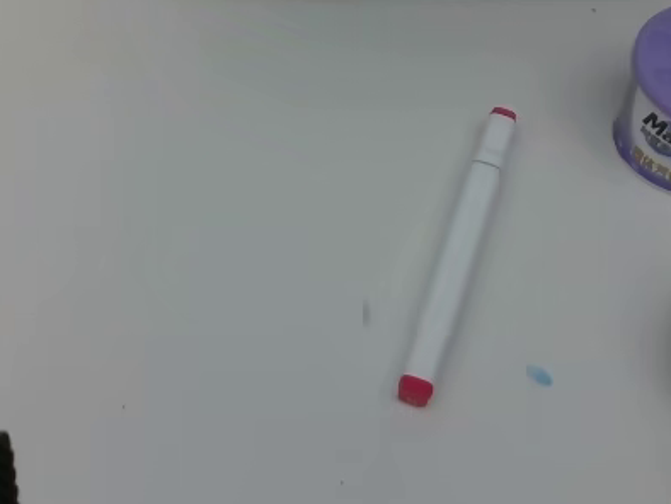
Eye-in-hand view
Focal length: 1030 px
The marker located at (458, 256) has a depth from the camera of 54.8 cm.
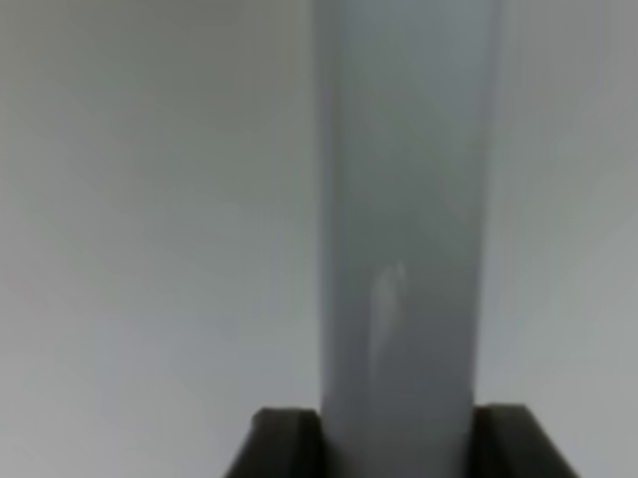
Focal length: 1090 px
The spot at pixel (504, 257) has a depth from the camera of 15.0 cm.
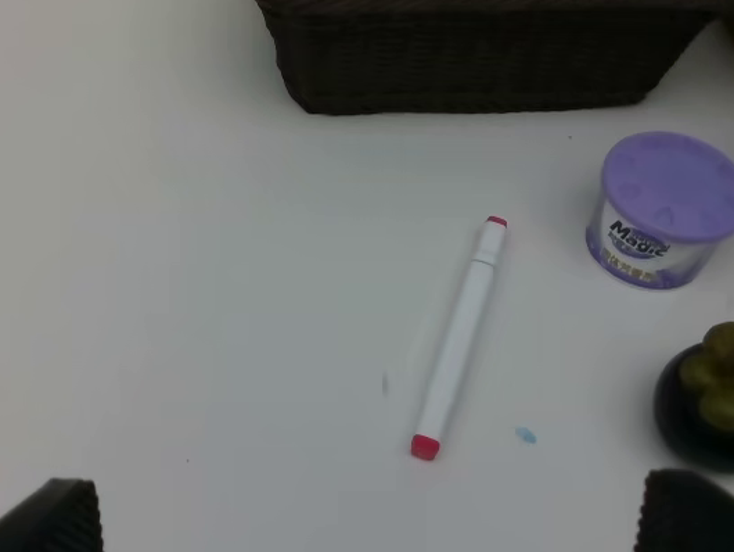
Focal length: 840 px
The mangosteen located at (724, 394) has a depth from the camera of 47.7 cm.
